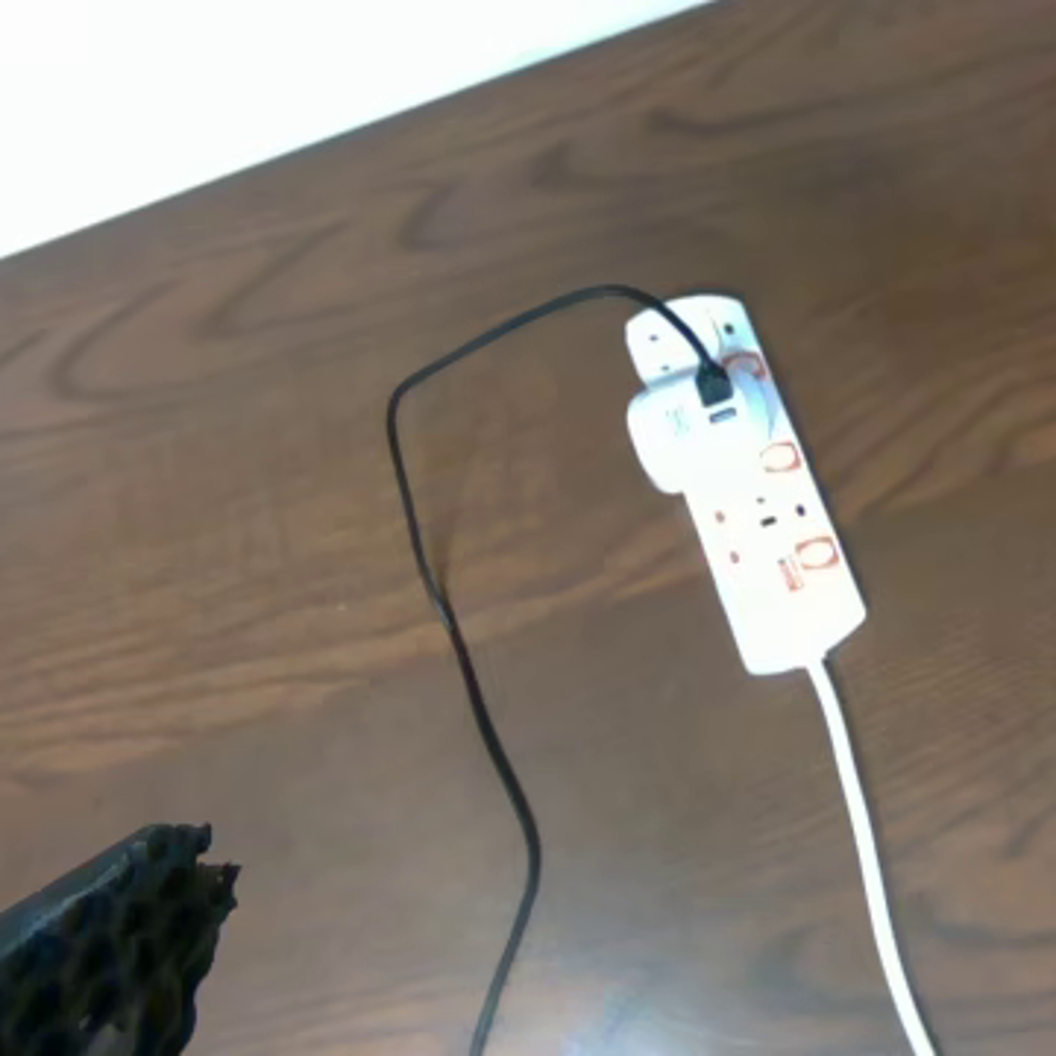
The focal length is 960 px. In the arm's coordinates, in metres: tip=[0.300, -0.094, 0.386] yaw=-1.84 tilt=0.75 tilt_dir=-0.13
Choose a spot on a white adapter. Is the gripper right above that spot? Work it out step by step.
White adapter: at (720, 453)
Going straight down, the gripper lands at: (743, 838)
Gap right in the picture ≈ -0.005 m
Gap up in the picture ≈ 0.179 m
Picture right, in the arm's axes = (cos(yaw), sin(yaw)) = (cos(-1.84), sin(-1.84)) = (-0.266, -0.964)
Picture up, in the arm's axes = (-sin(yaw), cos(yaw)) = (0.964, -0.266)
Move = gap right * picture right + gap up * picture up = -0.005 * (-0.266, -0.964) + 0.179 * (0.964, -0.266) = (0.174, -0.043) m
Target = tip + move = (0.300, -0.094) + (0.174, -0.043) = (0.474, -0.137) m
Distance to move = sqrt(0.174^2 + (-0.043)^2) = 0.179 m
Lined up (within 0.02 m)? 0.179 >= 0.02, so no
